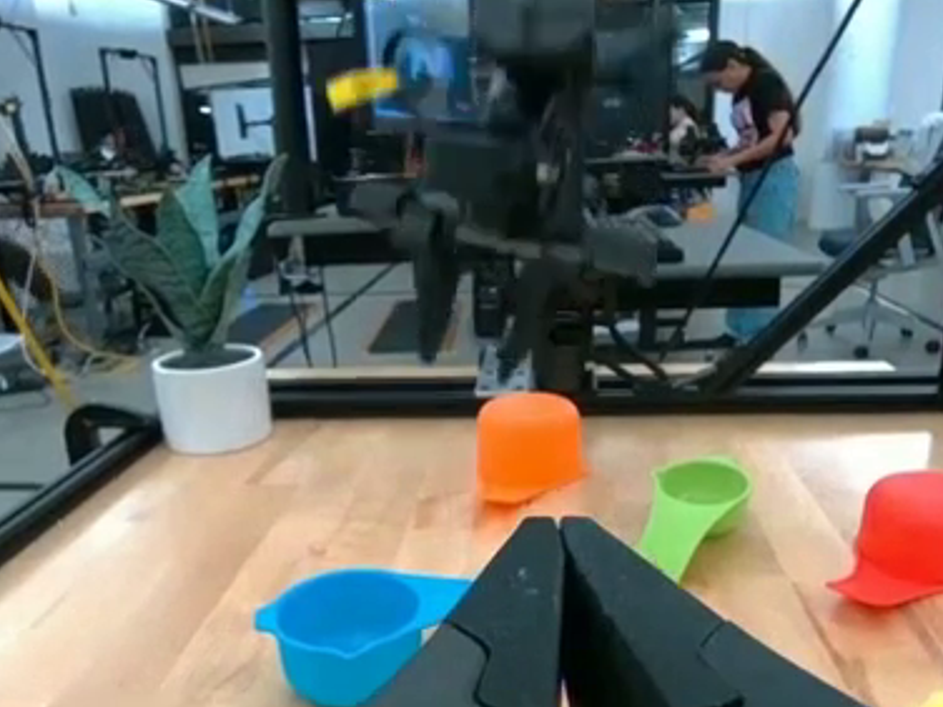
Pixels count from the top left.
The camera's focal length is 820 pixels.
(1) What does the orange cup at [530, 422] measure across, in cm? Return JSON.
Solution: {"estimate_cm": 7.4}
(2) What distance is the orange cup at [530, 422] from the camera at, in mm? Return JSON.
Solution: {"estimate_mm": 584}
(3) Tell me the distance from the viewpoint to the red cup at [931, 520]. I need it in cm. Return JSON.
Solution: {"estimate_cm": 45.5}
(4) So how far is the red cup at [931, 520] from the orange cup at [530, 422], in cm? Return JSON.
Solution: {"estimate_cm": 26.0}
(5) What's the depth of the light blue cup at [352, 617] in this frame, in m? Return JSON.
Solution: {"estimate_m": 0.413}
